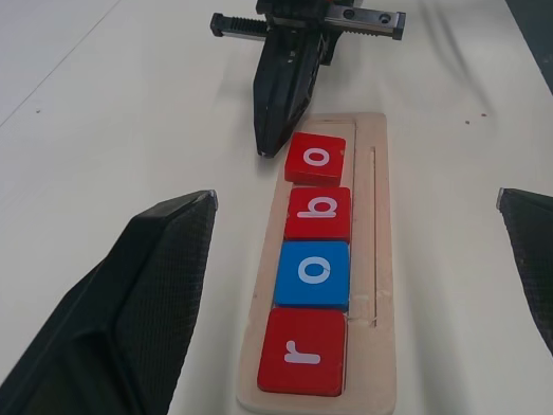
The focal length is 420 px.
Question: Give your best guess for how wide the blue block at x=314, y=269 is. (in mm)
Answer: about 31 millimeters

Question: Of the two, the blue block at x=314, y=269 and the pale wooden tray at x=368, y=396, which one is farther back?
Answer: the blue block

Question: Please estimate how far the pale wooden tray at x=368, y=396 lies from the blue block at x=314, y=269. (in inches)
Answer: about 2 inches

